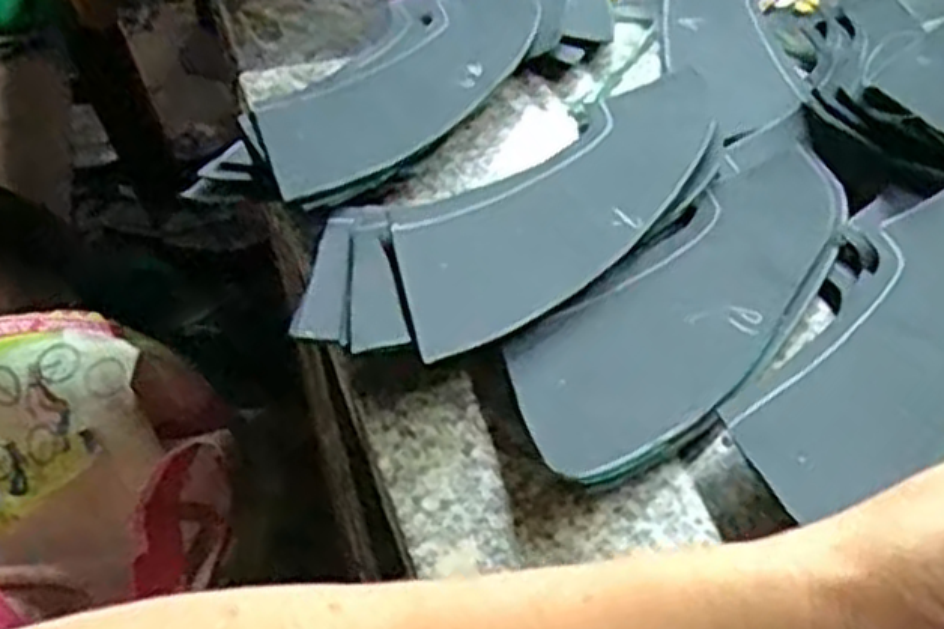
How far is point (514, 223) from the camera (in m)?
0.403
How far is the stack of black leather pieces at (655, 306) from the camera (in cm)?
39.5
